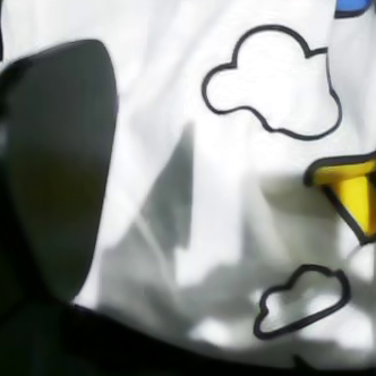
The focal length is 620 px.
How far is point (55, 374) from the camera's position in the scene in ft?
0.89

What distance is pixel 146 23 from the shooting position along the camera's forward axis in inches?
10.69

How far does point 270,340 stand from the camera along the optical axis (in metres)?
0.21

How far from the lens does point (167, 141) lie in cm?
24.2

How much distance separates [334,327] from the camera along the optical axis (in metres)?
0.20

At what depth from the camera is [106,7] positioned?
0.29 m

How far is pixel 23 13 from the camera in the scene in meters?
0.31

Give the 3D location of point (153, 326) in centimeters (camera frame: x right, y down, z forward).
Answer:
(-1.1, 5.1, 24.3)

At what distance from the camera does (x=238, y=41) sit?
245 millimetres

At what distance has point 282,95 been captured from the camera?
23.5 cm
